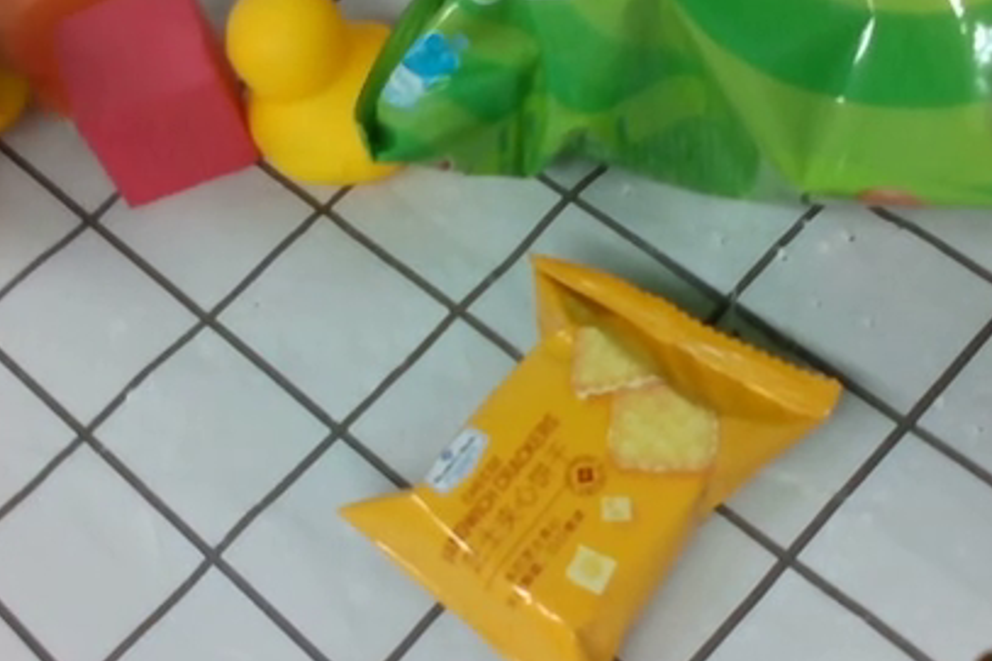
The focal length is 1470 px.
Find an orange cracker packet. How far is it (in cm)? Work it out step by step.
Location: (554, 513)
Endpoints: (471, 624), (689, 318)
Size in the image = √((689 - 471)² + (624 - 318)²) = 376 px
True size ≈ 7.7 cm
Depth = focal length · true size / size in the image = 1470 · 7.7 / 376 = 30.1 cm
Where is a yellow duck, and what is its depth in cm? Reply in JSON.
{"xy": [301, 57], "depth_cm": 34.5}
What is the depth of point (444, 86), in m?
0.30
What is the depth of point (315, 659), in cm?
30.5
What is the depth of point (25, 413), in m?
0.35
